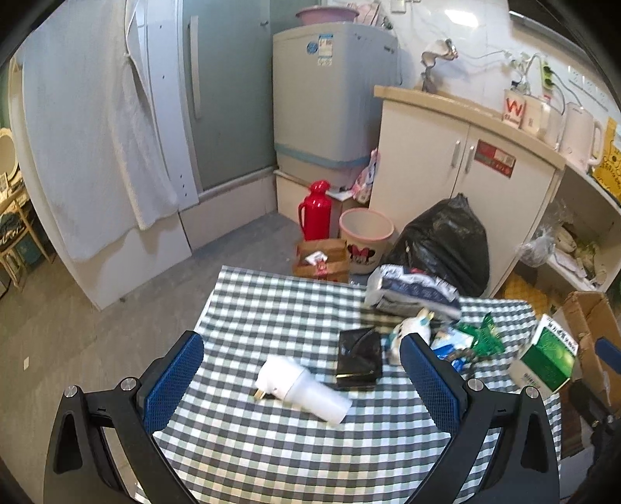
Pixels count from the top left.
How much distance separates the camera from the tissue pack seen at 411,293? About 24.5 cm.
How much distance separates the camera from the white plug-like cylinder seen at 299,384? About 21.3 cm.
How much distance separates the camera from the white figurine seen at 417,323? About 24.0 cm.
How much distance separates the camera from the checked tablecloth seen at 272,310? About 31.8 cm.
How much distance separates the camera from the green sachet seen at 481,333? About 24.5 cm.
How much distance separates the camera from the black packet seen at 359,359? About 23.7 cm.
